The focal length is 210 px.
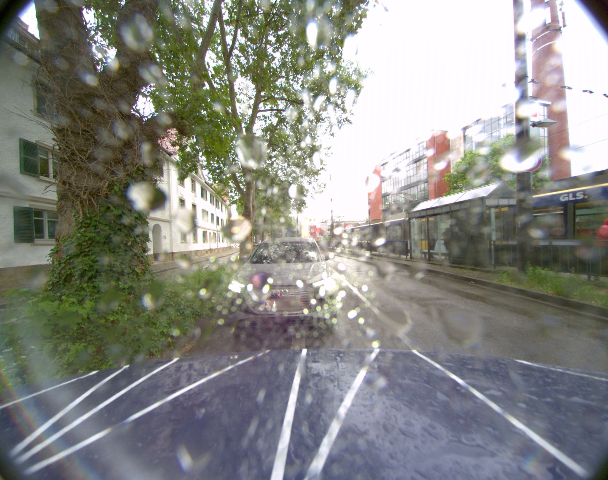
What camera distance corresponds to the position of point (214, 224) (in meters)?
33.8

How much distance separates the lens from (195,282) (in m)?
5.95

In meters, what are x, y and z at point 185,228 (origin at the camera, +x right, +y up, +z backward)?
(-12.80, 1.46, -22.85)

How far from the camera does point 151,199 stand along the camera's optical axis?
3.81m

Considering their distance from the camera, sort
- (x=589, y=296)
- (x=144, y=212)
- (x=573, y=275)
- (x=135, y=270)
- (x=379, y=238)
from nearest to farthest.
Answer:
(x=135, y=270)
(x=144, y=212)
(x=589, y=296)
(x=573, y=275)
(x=379, y=238)

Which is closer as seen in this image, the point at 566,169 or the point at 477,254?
the point at 477,254

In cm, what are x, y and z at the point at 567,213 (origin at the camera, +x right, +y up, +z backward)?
(906, 99, -739)

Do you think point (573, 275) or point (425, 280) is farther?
point (425, 280)

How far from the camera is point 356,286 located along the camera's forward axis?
24.0 feet

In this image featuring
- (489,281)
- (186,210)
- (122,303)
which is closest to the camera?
(122,303)

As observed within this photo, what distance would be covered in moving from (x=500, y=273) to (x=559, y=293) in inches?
113

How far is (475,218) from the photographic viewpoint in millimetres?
7932

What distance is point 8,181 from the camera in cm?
867

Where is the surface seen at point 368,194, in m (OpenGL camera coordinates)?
(15.19, 11.39, -51.12)

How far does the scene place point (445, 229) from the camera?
31.3 ft

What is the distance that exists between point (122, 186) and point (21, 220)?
10.9 meters

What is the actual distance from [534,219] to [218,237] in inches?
1433

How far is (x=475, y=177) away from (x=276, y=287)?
30714mm

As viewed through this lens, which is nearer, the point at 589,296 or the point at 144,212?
the point at 144,212

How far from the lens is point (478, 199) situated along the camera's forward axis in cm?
814

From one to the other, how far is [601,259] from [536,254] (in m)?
1.16

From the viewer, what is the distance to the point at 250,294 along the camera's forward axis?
3.16m

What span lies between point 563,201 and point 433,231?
178 inches
